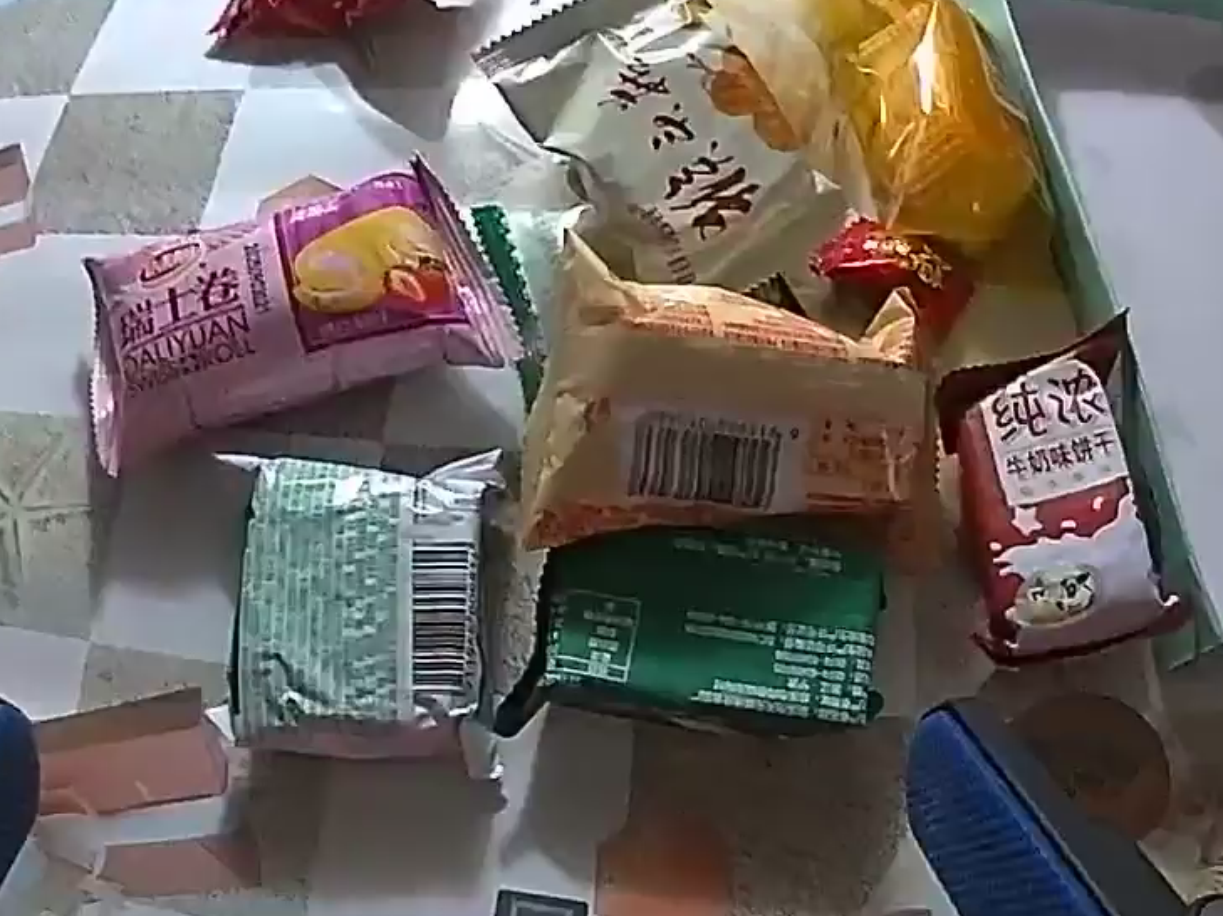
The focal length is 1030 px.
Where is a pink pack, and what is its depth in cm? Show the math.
Location: (363, 282)
Edges: (95, 363), (479, 256)
Size in the image = √((479 − 95)² + (363 − 256)²) = 399 px
True size ≈ 10.1 cm
Depth = focal length × true size ÷ size in the image = 1030 × 10.1 ÷ 399 = 26.1 cm
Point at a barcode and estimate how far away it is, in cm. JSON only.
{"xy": [725, 463], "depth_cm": 20.7}
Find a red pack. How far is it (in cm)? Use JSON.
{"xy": [1042, 472], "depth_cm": 21.1}
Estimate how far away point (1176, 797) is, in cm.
19.7
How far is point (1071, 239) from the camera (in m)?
0.25
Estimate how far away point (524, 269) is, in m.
0.28
